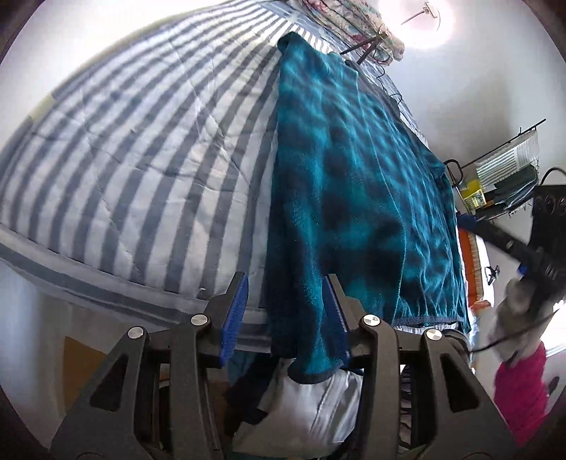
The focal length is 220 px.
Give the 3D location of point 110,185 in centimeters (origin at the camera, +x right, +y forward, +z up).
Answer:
(-11.3, 10.6, 2.4)

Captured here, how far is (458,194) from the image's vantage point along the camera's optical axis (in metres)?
1.92

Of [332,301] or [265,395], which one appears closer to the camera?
[332,301]

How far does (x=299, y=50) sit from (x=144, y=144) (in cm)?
27.0

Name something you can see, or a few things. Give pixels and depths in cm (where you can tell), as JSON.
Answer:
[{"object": "blue-and-white striped quilt", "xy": [134, 141], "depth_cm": 12.4}, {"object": "pink sleeve", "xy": [523, 389]}, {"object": "wire rack", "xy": [506, 176]}]

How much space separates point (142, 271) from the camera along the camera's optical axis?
10.5 centimetres

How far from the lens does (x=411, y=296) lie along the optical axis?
229mm

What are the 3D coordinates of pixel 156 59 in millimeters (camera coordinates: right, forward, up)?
(-136, 150, 174)

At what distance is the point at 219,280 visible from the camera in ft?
0.43

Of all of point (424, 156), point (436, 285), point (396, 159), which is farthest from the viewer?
point (424, 156)

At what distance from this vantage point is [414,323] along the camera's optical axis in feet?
0.75

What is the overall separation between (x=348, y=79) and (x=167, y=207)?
0.42 meters

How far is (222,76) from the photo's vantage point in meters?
0.20

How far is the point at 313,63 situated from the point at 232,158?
24.1cm

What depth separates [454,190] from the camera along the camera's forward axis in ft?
6.33

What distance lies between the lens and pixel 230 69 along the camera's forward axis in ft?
0.68

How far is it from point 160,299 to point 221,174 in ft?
0.34

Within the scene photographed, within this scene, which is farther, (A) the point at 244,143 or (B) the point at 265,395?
(B) the point at 265,395
